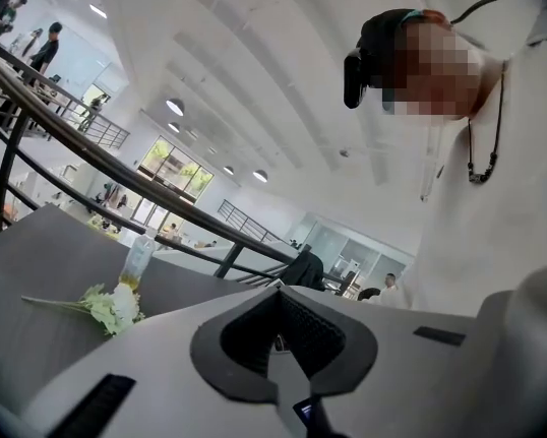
<question>Which of these two is further from the camera: point (173, 188), point (223, 136)? Reply in plain English.</question>
<answer>Point (173, 188) is the farther one.</answer>
<question>Quick one: depth of point (156, 155)? Reply in plain English.</question>
<answer>5.44 m or so.</answer>
<question>From where the camera is, is point (287, 111) the more distant one compared to point (224, 106)? True or false?</question>
<answer>False.</answer>
